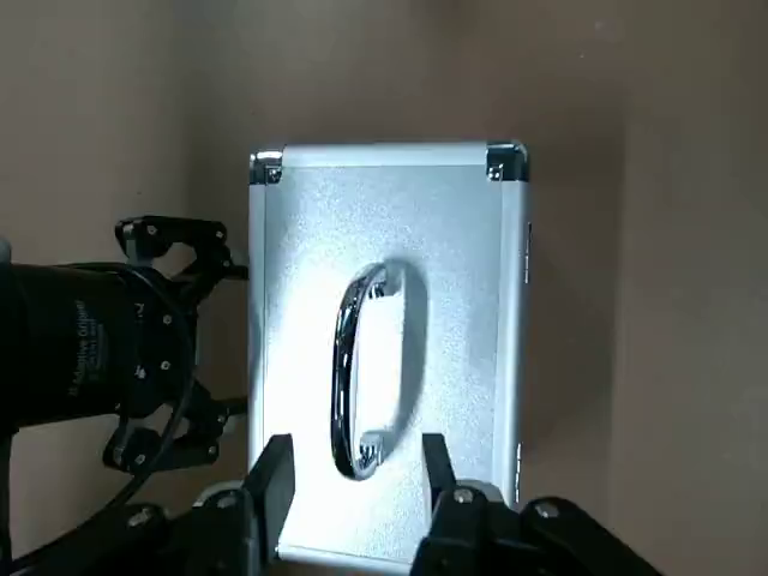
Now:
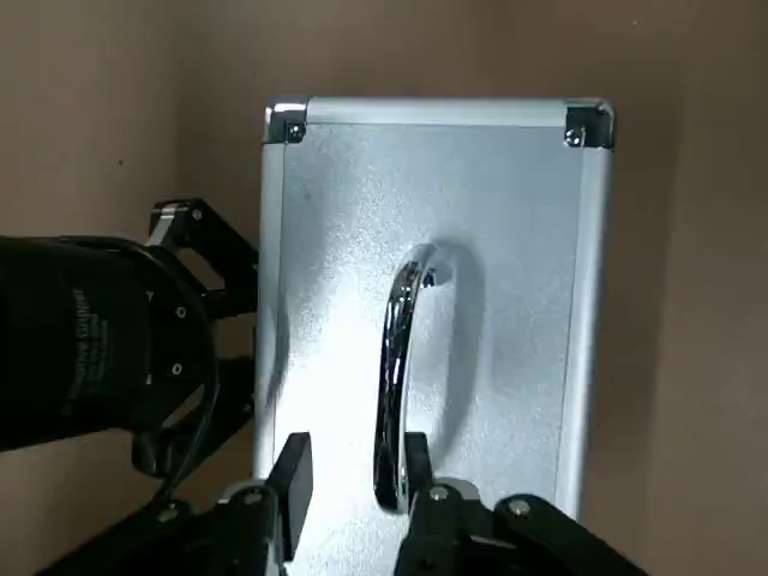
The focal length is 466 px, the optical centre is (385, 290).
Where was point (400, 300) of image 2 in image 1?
[348, 308]
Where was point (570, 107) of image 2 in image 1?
[490, 148]
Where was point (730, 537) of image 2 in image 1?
[682, 516]
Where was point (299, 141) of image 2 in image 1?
[276, 181]
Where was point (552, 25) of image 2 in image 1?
[508, 63]
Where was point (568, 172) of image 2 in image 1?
[490, 201]
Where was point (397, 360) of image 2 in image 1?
[346, 355]
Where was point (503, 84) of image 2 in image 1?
[467, 116]
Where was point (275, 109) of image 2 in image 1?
[257, 157]
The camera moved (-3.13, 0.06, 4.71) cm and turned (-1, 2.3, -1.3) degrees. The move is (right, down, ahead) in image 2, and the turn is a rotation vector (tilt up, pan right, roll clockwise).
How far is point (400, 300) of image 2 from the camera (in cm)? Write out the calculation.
Same point in image 1: (348, 308)
Lens distortion: small
Corrected for the turn = (348, 308) rotated by (1, -2.3, 1.3) degrees = (329, 299)
Parallax in x = 329 - 400 = -71 px
Pixels from centre = 329 - 385 = -56 px
Depth = (focal length × move right - pixels from centre × move ahead) / parallax = (466 × (-3.13) - (-56) × 4.71) / (-71) = (-1458.58 - (-263.76)) / (-71) = -1194.82 / (-71) = 16.8 cm
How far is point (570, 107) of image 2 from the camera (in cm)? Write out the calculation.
Same point in image 1: (490, 148)
Lens distortion: small
Corrected for the turn = (490, 148) rotated by (1, -2.3, 1.3) degrees = (474, 142)
Parallax in x = 474 - 570 = -96 px
Pixels from centre = 474 - 385 = 89 px
Depth = (focal length × move right - pixels from centre × move ahead) / parallax = (466 × (-3.13) - 89 × 4.71) / (-96) = (-1458.58 - 419.19) / (-96) = -1877.77 / (-96) = 19.6 cm
